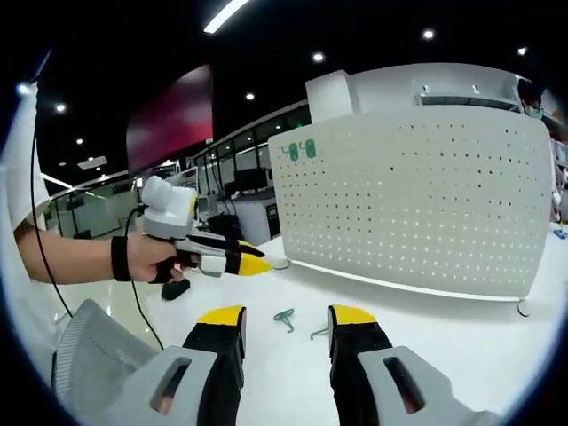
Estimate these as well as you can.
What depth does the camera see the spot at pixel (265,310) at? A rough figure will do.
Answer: approximately 36cm
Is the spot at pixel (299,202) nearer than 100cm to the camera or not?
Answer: yes
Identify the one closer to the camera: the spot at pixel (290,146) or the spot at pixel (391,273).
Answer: the spot at pixel (391,273)
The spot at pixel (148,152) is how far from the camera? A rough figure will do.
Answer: approximately 63cm
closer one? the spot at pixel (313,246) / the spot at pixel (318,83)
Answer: the spot at pixel (313,246)
